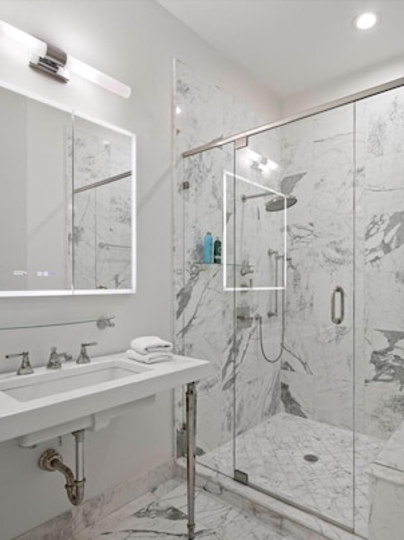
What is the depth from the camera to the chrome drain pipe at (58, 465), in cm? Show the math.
Edge pixels: (73, 432), (76, 506)
Actual span across the view ≈ 31.2 cm
Span in the image = √((76 − 73)² + (506 − 432)²) = 74 px
Focal length ≈ 350 px
Depth = focal length × actual span / span in the image = 350 × 31.2 / 74 = 147.6 cm
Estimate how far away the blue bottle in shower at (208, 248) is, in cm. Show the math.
Edge pixels: (208, 232), (207, 264)
Actual span across the view ≈ 20.5 cm
Span in the image = √((208 − 207)² + (264 − 232)²) = 32 px
Depth = focal length × actual span / span in the image = 350 × 20.5 / 32 = 224.2 cm
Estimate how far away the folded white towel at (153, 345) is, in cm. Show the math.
Edge pixels: (130, 345), (172, 345)
Actual span across the view ≈ 21.3 cm
Span in the image = 172 − 130 = 42 px
Depth = focal length × actual span / span in the image = 350 × 21.3 / 42 = 177.5 cm
